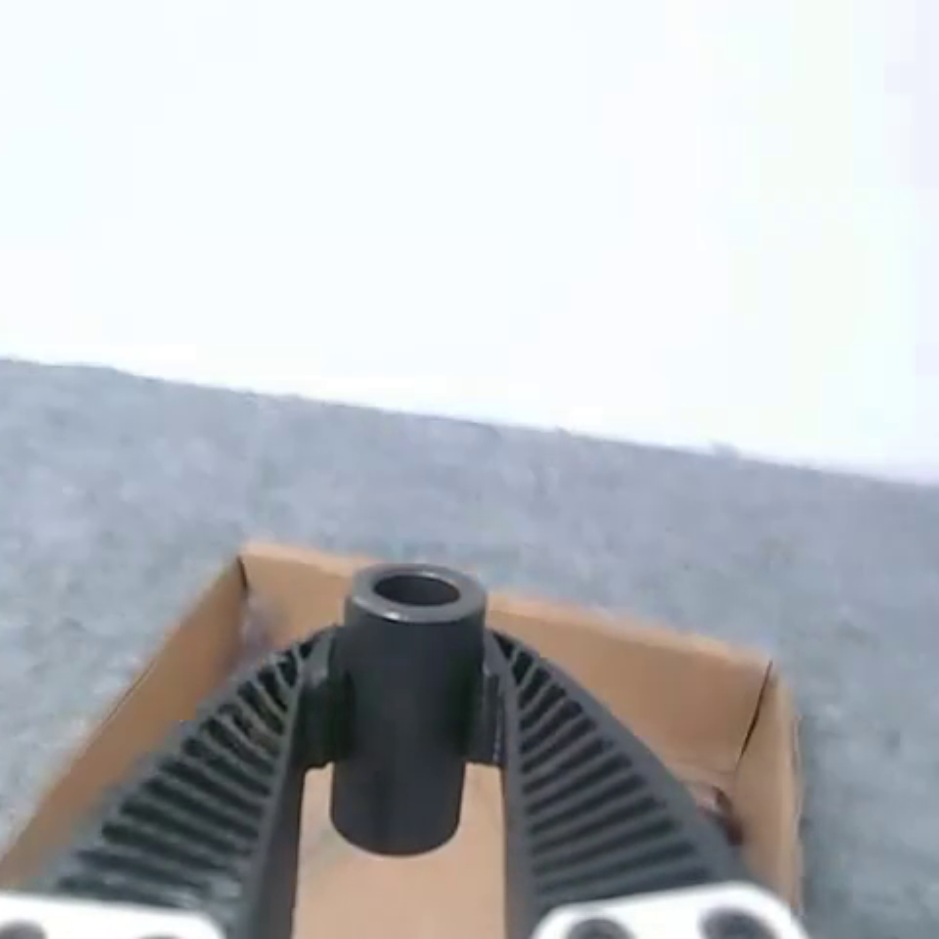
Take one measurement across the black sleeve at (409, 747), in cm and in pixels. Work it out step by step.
True size ≈ 3.9 cm
Edges: (403, 854), (420, 565)
Size in the image = sqrt((420 - 403)^2 + (854 - 565)^2) = 289 px
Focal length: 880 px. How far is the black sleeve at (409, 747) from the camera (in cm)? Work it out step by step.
Depth = focal length * true size / size in the image = 880 * 3.9 / 289 = 11.9 cm
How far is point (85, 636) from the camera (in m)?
0.288
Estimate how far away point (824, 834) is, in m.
0.230
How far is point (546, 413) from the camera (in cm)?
38.1
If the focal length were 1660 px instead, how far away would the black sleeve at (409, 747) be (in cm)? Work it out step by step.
Depth = focal length * true size / size in the image = 1660 * 3.9 / 289 = 22.4 cm
